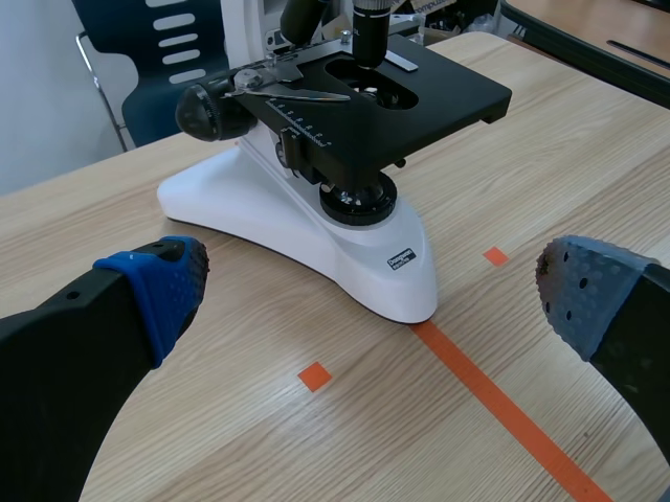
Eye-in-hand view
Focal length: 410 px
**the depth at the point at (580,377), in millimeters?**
326 millimeters

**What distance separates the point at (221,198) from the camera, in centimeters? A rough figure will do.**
38 centimeters

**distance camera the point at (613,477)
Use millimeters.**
280 millimeters

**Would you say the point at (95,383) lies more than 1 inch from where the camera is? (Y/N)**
Y

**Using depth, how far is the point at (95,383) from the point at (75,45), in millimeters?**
1288 millimeters

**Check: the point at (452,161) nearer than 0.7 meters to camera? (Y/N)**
Y

